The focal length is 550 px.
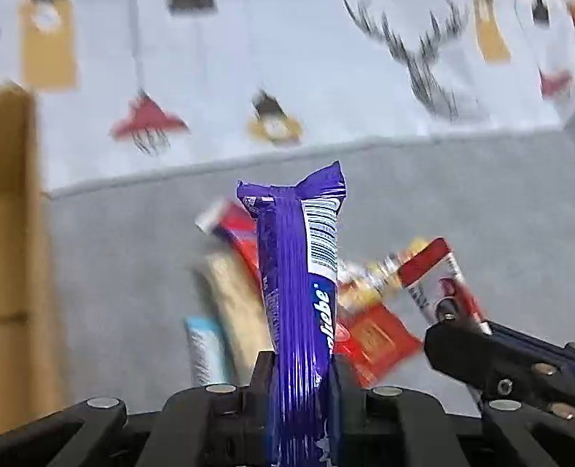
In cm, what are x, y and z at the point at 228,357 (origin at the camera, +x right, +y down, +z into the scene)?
(-4.4, 9.1, 39.0)

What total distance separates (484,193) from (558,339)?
196 mm

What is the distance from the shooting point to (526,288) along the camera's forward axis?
483 mm

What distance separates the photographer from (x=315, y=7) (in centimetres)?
62.8

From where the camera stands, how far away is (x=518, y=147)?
0.66m

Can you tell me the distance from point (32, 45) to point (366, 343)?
45.4 centimetres

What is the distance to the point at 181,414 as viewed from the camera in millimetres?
92

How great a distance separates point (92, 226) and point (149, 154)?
107 millimetres

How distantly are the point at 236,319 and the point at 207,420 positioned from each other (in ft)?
0.98

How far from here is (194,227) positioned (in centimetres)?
47.7

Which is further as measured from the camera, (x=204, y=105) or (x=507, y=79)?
(x=507, y=79)

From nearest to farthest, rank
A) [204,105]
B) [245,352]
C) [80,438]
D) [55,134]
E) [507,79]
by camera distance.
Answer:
1. [80,438]
2. [245,352]
3. [55,134]
4. [204,105]
5. [507,79]

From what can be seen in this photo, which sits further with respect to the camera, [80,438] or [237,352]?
[237,352]

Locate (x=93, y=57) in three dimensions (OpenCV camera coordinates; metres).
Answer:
(-0.210, -0.189, 0.536)

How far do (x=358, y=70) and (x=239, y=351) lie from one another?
41.1 centimetres

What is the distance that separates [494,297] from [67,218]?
15.58 inches

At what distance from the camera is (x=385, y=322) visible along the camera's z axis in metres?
0.43

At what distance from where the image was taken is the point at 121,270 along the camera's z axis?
431 mm

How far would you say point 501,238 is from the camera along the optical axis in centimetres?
52.9

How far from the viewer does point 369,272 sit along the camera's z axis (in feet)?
1.53

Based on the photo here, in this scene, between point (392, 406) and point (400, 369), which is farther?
point (400, 369)

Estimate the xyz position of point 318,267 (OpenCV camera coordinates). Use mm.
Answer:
(9, 10, 151)

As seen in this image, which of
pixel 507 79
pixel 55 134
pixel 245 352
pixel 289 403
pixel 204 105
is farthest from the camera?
pixel 507 79
